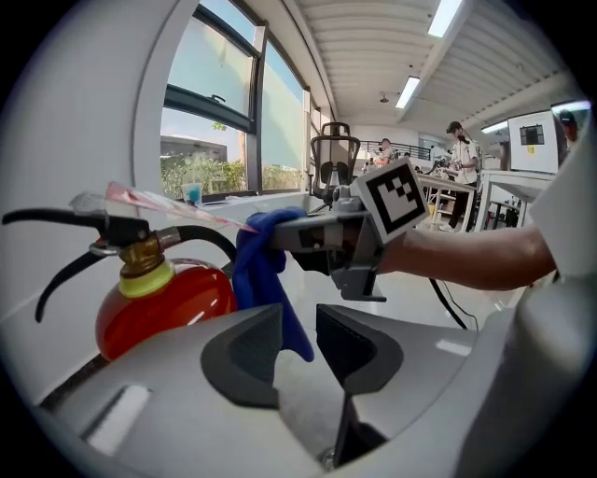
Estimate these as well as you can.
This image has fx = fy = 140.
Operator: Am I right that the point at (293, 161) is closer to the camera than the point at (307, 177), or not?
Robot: Yes.
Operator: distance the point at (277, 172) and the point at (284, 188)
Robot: 0.28 m.
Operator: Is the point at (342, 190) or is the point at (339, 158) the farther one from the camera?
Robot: The point at (339, 158).
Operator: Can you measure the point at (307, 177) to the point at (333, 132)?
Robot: 1.38 m.
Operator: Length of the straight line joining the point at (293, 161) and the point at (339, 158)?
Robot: 0.97 m.
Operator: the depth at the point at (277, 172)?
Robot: 1.74 m.
